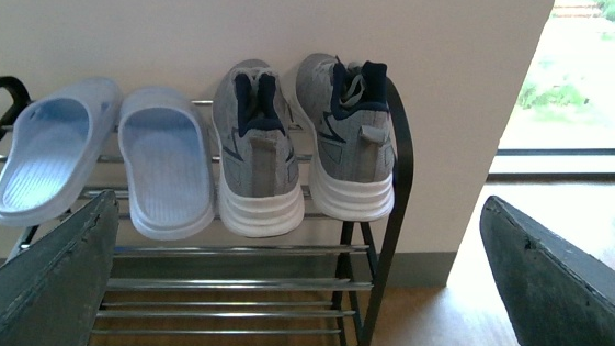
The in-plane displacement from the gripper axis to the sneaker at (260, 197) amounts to 0.01 meters left and 0.21 meters down.
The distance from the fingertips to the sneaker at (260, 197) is 0.31 meters.
